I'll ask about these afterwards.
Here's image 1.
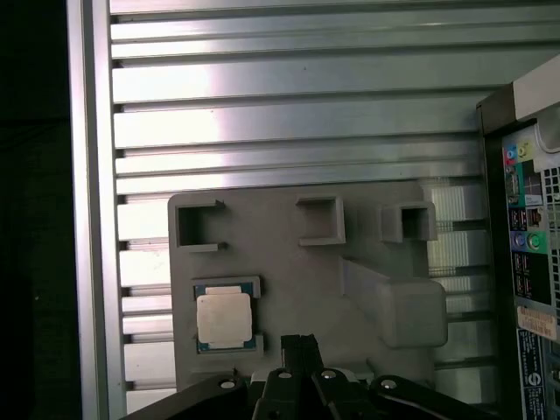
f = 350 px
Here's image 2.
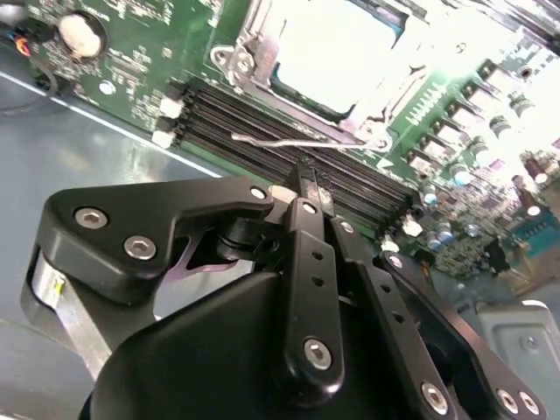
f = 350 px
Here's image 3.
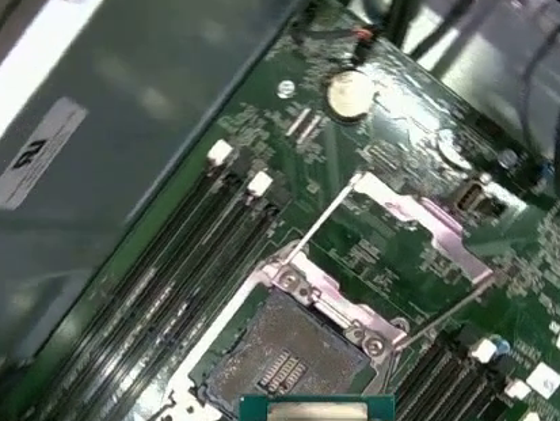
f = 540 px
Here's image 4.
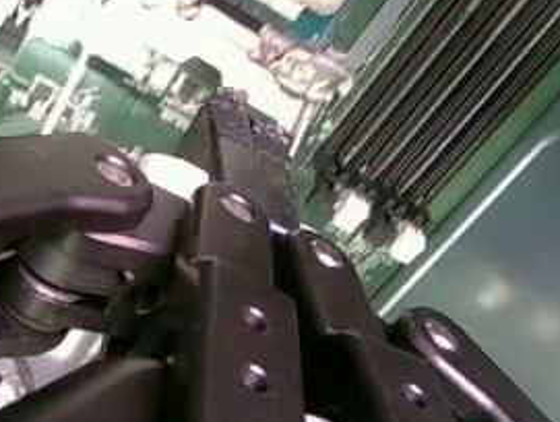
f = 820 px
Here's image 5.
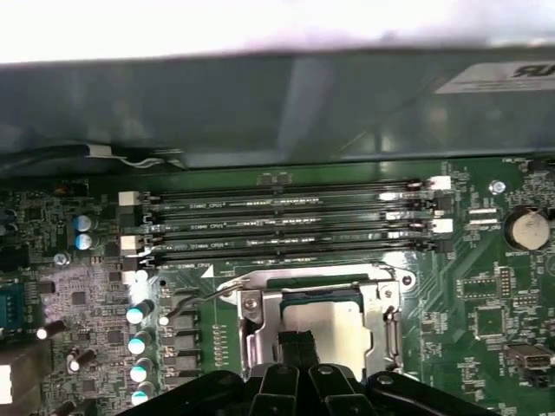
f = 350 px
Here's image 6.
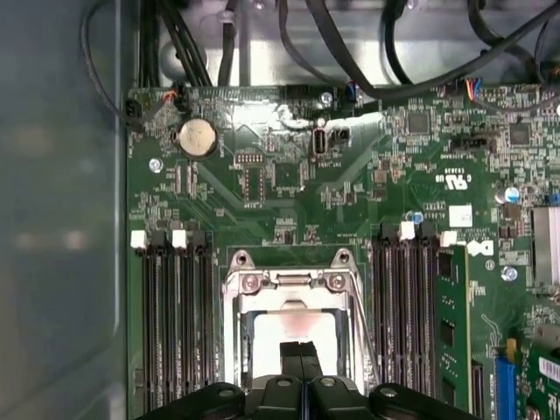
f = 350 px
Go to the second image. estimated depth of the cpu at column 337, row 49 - 5.9 in
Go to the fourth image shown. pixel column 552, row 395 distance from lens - 7.6 in
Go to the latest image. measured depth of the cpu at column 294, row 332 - 7.1 in
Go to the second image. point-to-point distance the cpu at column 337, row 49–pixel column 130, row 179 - 4.7 in
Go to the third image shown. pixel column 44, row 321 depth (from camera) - 8.8 in
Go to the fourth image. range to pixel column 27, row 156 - 4.1 in
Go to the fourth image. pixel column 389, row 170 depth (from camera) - 9.6 in
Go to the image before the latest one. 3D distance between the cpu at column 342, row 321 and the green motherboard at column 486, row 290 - 3.2 in
